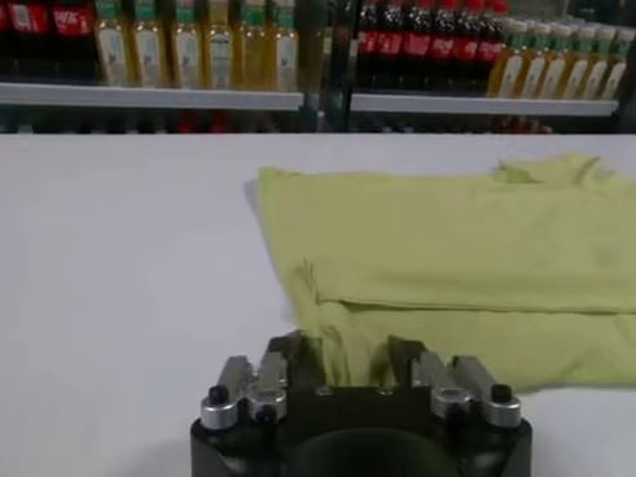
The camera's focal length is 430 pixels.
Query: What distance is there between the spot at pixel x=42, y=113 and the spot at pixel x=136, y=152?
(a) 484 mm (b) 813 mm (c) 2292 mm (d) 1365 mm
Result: b
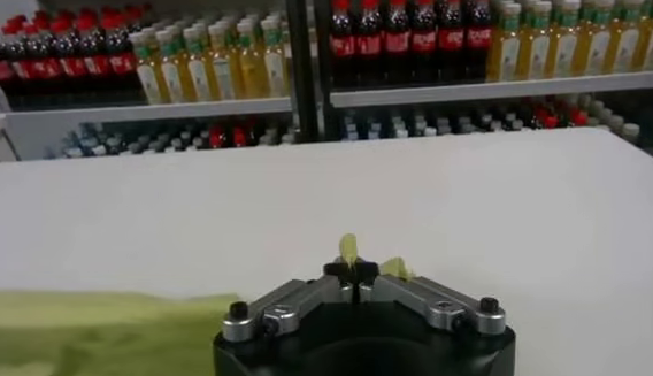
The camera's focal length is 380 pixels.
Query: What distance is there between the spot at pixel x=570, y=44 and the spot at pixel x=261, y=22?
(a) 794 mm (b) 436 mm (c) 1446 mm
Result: a
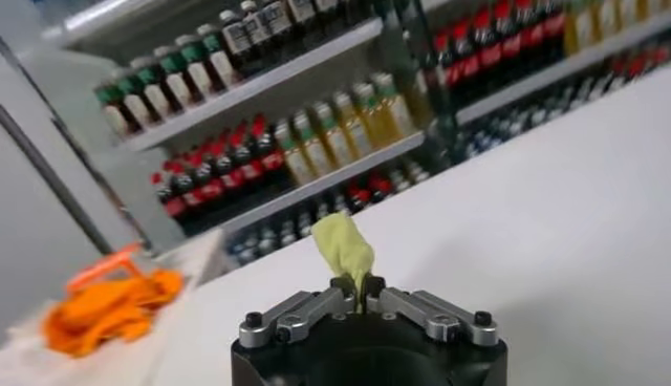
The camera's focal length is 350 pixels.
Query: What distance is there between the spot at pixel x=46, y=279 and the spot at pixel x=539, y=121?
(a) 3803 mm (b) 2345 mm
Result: b
